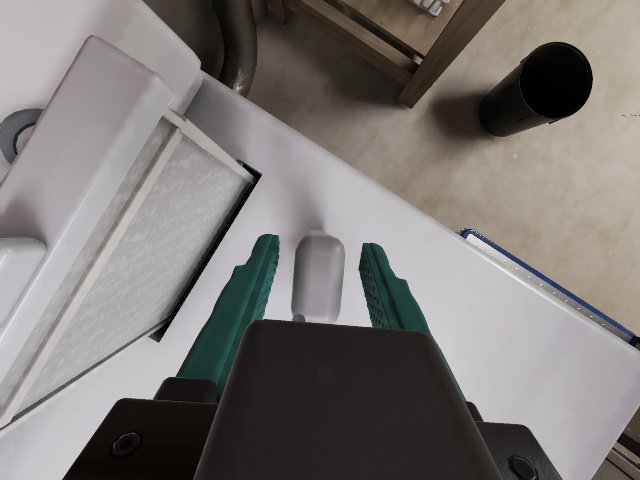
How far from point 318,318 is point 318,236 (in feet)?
0.124

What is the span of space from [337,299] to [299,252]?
0.028m

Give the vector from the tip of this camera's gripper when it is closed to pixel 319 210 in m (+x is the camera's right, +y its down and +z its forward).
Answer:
(0.000, -0.037, 0.137)

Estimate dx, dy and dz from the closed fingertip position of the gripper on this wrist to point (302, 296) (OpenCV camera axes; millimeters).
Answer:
(-8, 19, -30)

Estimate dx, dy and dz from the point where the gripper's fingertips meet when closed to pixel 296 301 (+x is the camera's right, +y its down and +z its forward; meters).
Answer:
(-0.011, 0.022, -0.028)

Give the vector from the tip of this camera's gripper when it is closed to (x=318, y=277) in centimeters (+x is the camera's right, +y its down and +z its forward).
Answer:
(-0.1, 1.0, -3.1)

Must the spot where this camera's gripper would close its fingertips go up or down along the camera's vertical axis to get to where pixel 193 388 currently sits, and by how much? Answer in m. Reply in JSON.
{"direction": "down", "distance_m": 0.027}

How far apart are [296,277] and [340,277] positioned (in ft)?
0.067

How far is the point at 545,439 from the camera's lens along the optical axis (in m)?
0.325

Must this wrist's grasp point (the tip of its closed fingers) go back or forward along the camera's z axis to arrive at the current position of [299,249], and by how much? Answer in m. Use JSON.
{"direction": "back", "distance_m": 0.029}

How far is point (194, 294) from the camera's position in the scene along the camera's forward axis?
306 millimetres

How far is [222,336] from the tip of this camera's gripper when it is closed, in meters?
0.087

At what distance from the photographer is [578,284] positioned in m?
1.273

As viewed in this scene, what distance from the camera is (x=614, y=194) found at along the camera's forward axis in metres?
1.260

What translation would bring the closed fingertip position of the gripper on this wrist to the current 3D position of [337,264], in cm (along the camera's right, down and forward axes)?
(0.8, 0.4, -3.0)

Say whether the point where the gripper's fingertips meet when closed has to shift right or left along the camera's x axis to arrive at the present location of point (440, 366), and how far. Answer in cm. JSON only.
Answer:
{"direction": "right", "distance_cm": 1.7}

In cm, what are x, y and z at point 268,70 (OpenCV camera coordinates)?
(-20.2, -66.4, 119.0)

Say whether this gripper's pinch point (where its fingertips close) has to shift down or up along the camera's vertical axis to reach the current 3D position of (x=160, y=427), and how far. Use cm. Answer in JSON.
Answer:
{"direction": "down", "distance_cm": 2.6}

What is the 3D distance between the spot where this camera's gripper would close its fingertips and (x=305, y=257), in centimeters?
3.2

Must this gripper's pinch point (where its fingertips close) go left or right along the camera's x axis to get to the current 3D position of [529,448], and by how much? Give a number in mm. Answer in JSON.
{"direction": "right", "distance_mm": 39}
